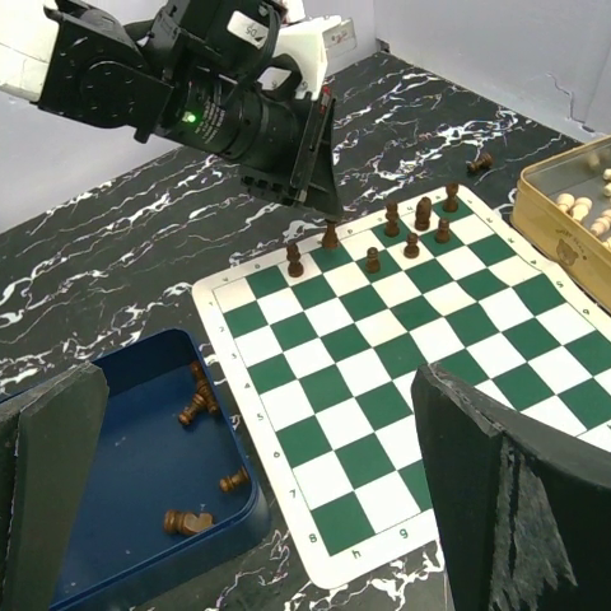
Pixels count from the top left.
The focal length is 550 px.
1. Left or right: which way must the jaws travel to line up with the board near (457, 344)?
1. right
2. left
1
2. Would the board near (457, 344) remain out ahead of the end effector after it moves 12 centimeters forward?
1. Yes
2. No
1
